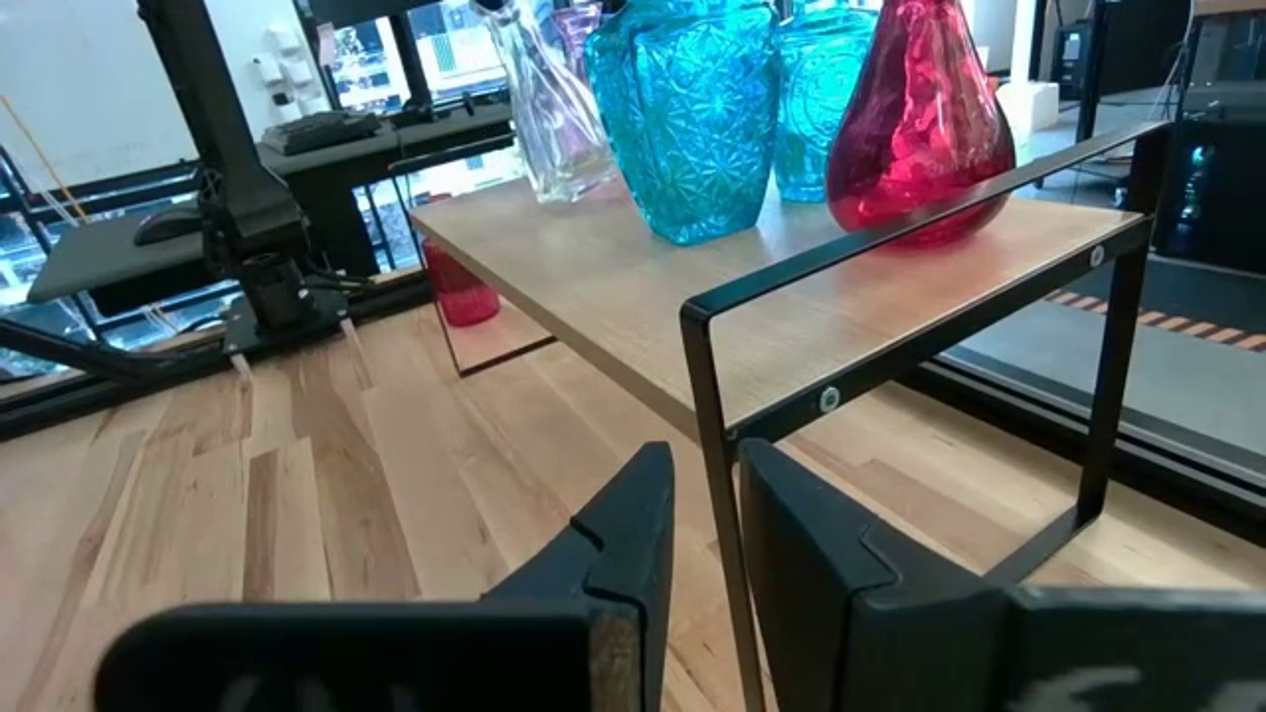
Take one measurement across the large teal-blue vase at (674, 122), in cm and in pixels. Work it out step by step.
Actual size ≈ 7.5 cm
Endpoints: (604, 122), (774, 122)
Size in the image = 774 - 604 = 170 px
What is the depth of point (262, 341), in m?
0.650
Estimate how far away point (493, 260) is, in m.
0.333
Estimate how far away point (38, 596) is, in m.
0.383
